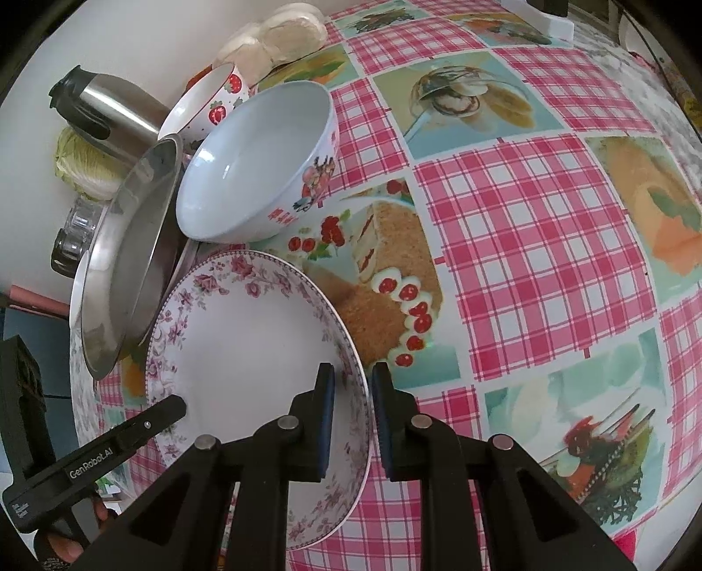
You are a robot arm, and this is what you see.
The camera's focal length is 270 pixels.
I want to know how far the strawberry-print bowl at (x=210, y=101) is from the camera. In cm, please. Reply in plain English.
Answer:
Maybe 15.9 centimeters.
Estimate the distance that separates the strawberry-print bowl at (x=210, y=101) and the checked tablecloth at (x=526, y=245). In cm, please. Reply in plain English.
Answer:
Somewhere around 25.5 centimeters.
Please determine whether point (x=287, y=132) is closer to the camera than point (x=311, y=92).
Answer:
No.
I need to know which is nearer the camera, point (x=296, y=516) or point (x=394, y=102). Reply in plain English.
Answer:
Point (x=296, y=516) is in front.
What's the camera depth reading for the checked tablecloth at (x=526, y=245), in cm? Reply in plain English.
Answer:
The camera is 11.0 centimeters from the checked tablecloth at (x=526, y=245).
